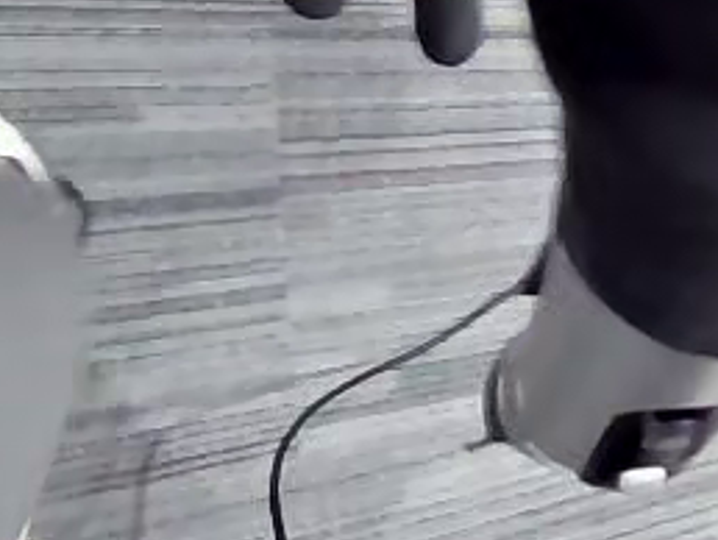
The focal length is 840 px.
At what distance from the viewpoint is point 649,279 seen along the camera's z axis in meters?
0.081

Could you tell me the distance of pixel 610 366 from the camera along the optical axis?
98 mm

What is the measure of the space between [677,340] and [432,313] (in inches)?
22.27

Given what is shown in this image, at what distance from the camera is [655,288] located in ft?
0.269

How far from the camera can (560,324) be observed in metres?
0.102

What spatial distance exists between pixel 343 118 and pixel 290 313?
0.463 feet

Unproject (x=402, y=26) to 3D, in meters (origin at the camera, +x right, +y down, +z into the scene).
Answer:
(0.030, -0.175, 0.609)

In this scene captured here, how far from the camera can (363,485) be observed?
26.01 inches

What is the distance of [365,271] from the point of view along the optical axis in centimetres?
63.3

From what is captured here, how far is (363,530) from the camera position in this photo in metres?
0.667

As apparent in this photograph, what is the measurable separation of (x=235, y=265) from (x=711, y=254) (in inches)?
21.51

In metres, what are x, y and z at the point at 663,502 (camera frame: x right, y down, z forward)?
(0.274, 0.212, 0.752)

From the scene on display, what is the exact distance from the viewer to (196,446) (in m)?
0.622

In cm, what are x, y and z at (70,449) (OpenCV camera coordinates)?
(-17.4, 11.1, 60.3)

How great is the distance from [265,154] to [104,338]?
6.01 inches

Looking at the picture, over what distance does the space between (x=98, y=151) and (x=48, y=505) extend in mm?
223

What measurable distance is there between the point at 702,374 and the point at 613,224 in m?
0.026

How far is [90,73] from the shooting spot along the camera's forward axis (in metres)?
0.573
